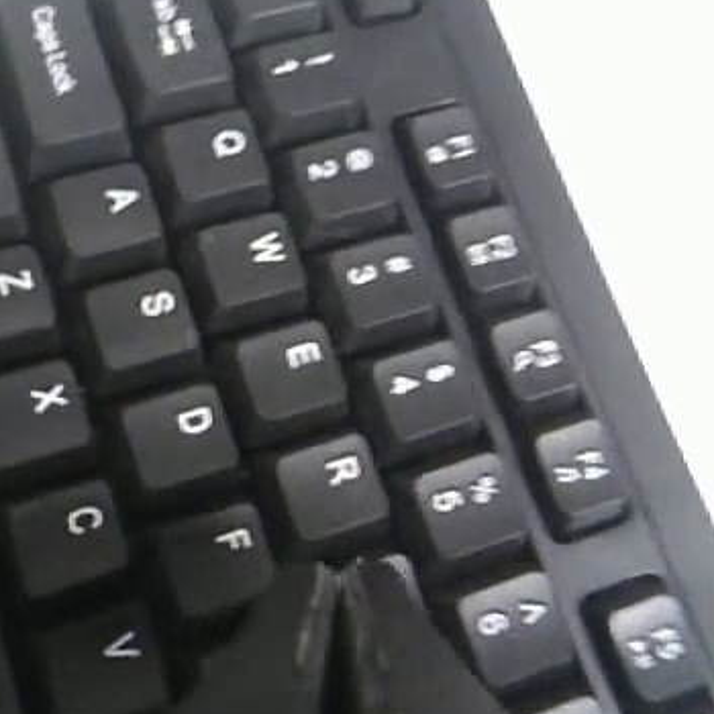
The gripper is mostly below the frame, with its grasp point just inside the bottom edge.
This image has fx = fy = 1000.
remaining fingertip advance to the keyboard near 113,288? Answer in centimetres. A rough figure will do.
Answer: 5 centimetres
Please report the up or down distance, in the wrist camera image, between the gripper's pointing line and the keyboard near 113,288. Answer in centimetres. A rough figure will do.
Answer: 4 centimetres up
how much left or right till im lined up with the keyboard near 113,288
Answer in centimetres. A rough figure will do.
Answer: 3 centimetres to the left
